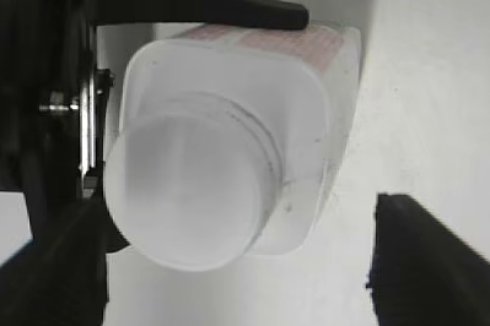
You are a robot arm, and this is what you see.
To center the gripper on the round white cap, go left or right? left
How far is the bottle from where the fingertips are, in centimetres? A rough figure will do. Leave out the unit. 2
